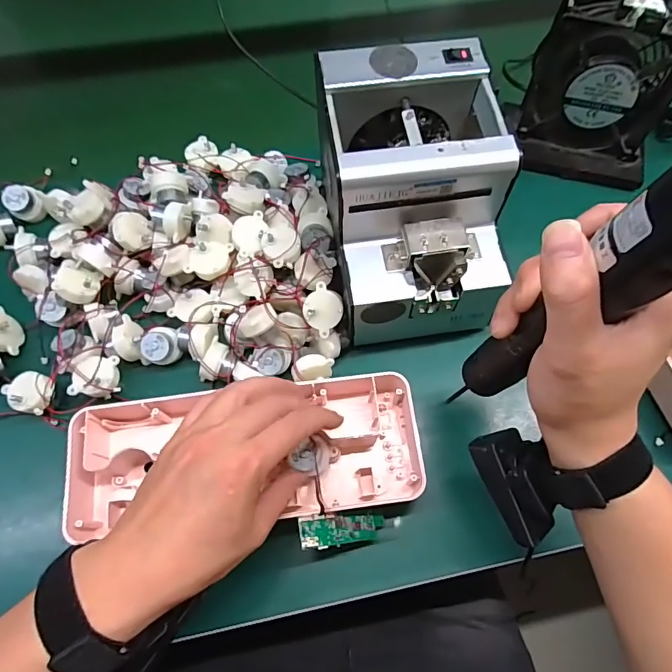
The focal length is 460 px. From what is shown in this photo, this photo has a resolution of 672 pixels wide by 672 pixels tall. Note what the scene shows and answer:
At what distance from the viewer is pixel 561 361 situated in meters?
0.210

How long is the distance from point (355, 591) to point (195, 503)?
16.8 cm

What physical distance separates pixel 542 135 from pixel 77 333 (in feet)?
1.567

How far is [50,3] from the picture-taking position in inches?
28.95

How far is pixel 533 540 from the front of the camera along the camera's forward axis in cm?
27.5

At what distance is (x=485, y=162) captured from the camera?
1.030ft

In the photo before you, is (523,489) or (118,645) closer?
(118,645)

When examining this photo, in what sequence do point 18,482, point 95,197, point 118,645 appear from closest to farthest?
point 118,645, point 18,482, point 95,197

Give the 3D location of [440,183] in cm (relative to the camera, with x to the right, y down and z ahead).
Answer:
(7.2, -10.3, 32.1)

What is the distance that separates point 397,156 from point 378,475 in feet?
0.775

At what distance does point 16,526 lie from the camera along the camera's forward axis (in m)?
0.367

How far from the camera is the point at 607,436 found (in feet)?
0.759

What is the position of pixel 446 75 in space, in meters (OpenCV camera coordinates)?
(0.081, -0.187, 0.345)

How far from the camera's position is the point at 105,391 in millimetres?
388

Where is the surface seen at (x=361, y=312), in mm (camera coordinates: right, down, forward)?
(20, -17, 357)

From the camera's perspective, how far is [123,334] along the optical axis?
0.394 m

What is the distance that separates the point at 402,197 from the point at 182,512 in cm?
24.2

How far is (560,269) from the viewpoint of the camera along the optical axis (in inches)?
7.79

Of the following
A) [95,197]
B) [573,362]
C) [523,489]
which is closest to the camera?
[573,362]

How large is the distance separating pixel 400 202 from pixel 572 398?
17.8 cm

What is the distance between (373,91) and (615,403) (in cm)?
27.2

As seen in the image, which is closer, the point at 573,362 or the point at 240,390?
the point at 573,362

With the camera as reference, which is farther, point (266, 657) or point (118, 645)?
point (266, 657)
